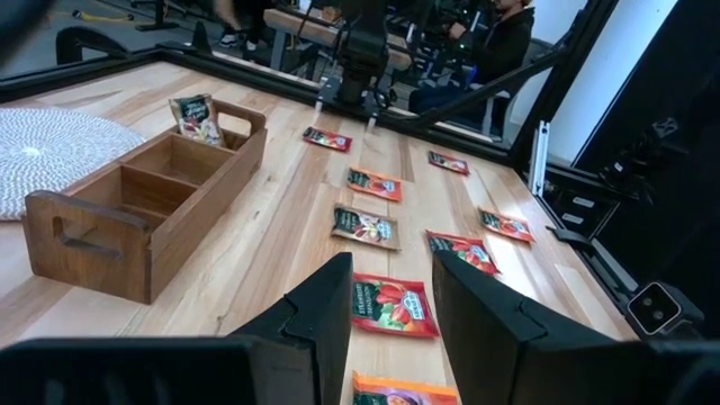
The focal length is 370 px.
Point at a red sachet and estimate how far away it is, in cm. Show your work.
Location: (321, 136)
Edge pixels: (305, 133), (350, 145)
Size in the image = sqrt((350 - 305)**2 + (145 - 133)**2) = 47 px
True size ~ 7.3 cm
Distance = focal length * true size / size in the image = 370 * 7.3 / 47 = 57.5 cm
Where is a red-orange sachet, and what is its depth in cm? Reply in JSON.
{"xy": [388, 388], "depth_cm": 24.3}
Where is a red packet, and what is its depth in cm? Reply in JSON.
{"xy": [390, 307], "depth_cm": 30.6}
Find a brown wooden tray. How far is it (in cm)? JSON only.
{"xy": [116, 231], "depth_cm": 21.5}
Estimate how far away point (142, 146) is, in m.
0.317
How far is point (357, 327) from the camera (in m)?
0.281
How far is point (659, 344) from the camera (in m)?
0.035
